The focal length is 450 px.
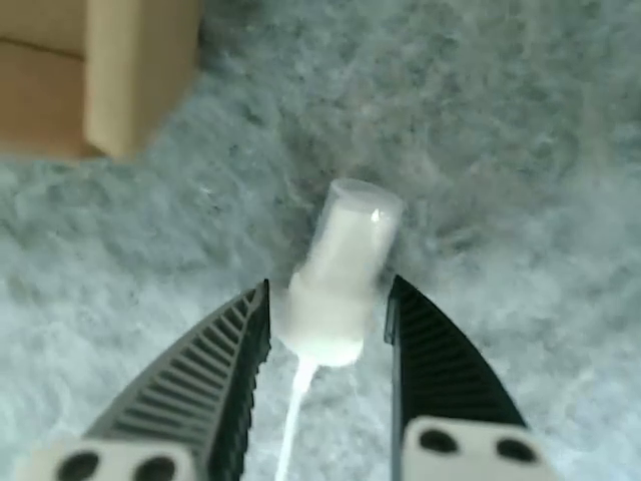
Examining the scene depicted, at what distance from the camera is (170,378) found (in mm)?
94

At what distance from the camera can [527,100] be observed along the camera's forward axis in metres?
0.118

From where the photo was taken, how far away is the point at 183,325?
140 mm

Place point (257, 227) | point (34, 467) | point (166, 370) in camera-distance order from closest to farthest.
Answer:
point (34, 467) < point (166, 370) < point (257, 227)

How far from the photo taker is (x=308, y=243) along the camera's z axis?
0.132 metres

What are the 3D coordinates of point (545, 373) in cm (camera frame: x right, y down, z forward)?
(7.9, 4.5, 15.8)

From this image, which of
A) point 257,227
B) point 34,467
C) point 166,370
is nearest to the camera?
point 34,467

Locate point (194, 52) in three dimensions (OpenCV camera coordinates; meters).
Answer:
(-0.029, -0.044, 0.105)

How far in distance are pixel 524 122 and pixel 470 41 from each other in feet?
0.088

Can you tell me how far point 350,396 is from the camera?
0.158 m

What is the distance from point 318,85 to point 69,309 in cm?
9.7

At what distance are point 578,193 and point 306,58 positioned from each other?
85 mm

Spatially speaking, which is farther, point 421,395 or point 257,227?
point 257,227

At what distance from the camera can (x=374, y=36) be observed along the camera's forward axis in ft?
0.354

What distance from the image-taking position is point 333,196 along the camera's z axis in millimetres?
119

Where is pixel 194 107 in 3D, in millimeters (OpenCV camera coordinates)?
(-31, -34, 113)

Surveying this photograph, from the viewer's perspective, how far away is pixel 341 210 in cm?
11.7

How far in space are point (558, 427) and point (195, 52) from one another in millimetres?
178

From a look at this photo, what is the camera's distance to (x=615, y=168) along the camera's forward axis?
12.6cm

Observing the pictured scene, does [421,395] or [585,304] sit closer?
[421,395]

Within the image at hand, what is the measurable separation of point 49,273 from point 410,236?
104mm

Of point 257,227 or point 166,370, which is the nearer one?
point 166,370
